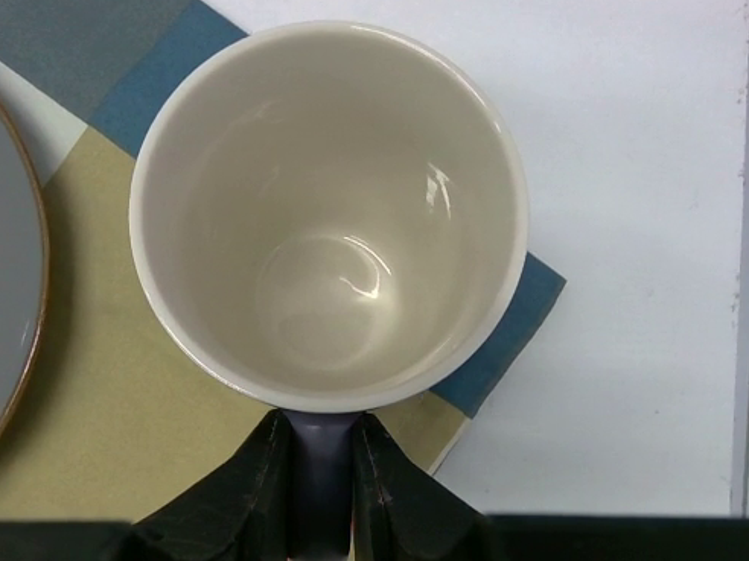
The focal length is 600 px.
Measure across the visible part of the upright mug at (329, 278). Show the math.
Real size ≈ 7.5 cm
Opposite edges: (190, 357), (521, 172)
Size in pixels = √((521 − 190)² + (357 − 172)²) = 379 px
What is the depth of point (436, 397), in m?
0.227
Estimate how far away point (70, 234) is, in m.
0.221
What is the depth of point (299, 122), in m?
0.140
